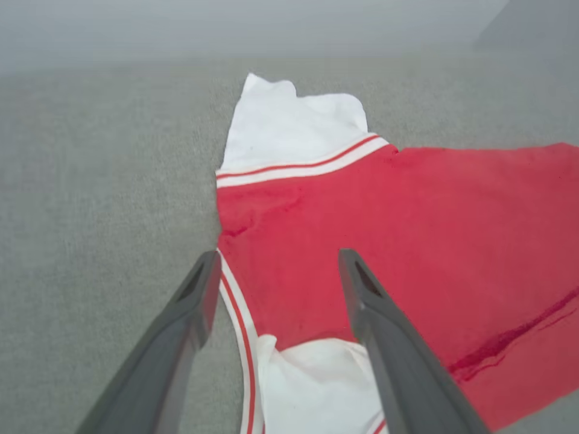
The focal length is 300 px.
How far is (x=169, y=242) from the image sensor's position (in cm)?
23.5

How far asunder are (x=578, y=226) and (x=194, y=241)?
392 mm

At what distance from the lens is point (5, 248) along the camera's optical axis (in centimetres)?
21.8

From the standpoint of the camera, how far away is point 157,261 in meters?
0.230

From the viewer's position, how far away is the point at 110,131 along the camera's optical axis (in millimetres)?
260

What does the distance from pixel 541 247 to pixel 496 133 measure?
13.2 centimetres

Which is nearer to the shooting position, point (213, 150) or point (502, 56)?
point (213, 150)

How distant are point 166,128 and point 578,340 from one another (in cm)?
43.9

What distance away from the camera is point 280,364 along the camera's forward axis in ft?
0.681

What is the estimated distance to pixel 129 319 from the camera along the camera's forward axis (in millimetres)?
215

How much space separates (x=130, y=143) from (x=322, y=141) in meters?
0.174

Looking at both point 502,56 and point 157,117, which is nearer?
point 157,117

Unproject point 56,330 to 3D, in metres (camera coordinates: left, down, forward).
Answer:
(0.167, 0.082, 0.207)

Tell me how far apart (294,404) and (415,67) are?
1.230 feet

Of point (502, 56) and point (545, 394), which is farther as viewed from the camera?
point (502, 56)

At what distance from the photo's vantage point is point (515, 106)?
1.165 feet

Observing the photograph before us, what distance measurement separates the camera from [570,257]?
295 mm

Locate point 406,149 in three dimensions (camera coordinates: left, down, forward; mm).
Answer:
(-116, -67, 293)

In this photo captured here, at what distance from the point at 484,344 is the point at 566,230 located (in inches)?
6.54

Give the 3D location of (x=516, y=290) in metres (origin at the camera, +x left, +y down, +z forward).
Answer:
(-0.209, 0.068, 0.270)

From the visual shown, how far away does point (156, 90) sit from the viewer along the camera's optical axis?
0.284m
